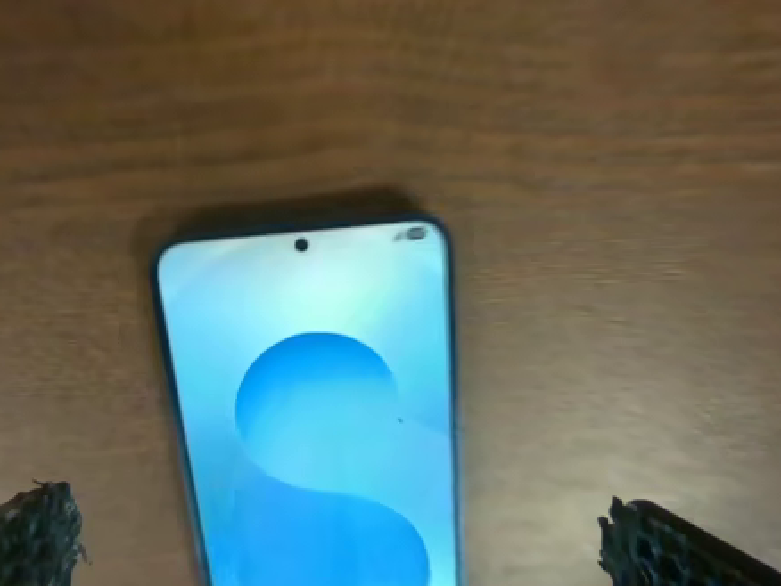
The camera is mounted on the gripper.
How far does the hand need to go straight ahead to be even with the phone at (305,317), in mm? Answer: 62 mm
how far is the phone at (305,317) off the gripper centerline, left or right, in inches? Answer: Left 0.4 in
